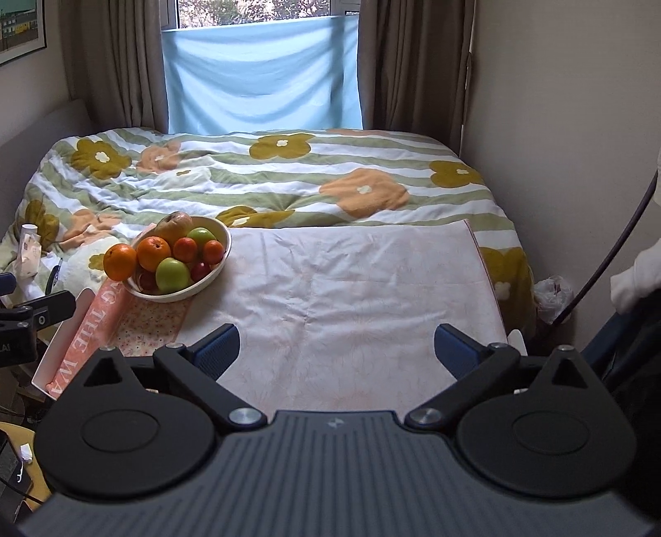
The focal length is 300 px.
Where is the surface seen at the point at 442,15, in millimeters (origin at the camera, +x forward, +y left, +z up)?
(1076, -521, 1148)

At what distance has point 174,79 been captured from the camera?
4.524 feet

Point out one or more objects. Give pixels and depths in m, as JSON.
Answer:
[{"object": "flowered quilt", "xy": [289, 174], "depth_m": 1.069}, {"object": "pale pink cloth", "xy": [351, 298], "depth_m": 0.431}, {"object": "wall", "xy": [558, 165], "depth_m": 0.758}, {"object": "orange book", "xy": [89, 331], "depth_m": 0.350}]

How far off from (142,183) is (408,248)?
1103 millimetres

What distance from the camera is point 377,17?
113.1cm

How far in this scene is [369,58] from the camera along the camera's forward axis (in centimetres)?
127.8

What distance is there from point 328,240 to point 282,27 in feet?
4.584

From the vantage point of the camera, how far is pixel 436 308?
414 mm

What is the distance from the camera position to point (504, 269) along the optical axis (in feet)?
2.287

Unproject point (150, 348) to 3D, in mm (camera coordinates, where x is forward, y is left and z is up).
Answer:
(354, 251, -129)

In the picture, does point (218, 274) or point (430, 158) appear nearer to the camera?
point (218, 274)

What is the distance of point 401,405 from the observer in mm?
310

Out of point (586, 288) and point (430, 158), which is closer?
point (586, 288)

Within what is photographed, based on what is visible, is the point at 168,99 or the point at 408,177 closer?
the point at 408,177

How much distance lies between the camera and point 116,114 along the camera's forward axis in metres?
1.277

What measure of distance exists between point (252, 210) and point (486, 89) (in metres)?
1.137

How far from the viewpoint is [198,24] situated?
1.212 m

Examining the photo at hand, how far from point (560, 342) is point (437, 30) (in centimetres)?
143.4
